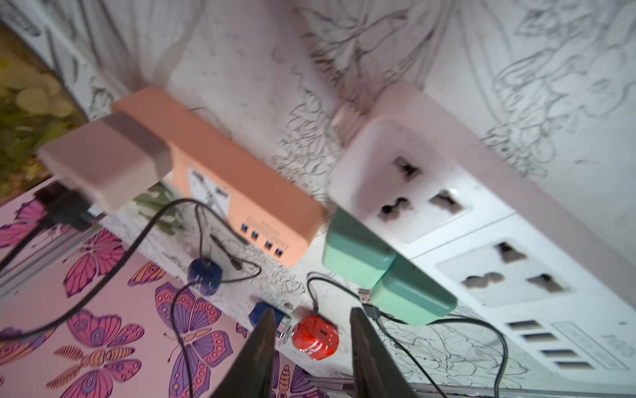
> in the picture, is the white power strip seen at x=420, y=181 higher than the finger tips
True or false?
True.
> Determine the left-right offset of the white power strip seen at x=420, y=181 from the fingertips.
Taken left-right from the claw, the white power strip seen at x=420, y=181 is located 4.0cm right.
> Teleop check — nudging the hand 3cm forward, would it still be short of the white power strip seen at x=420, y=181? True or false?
False.
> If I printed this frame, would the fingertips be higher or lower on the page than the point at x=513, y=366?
In the frame, the fingertips appear higher than the point at x=513, y=366.
